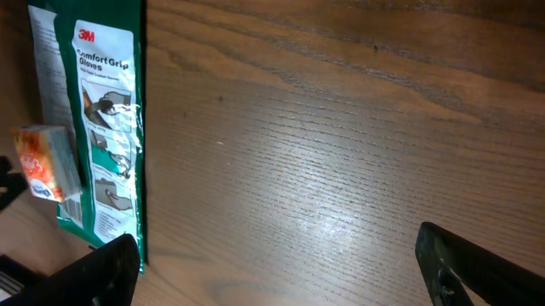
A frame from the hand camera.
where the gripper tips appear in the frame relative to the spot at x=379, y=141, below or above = below
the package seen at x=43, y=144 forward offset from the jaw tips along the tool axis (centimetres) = 16.7
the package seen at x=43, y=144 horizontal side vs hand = left
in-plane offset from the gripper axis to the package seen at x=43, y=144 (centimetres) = left: 21.8, then down: 3.1
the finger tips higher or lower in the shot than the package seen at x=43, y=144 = lower
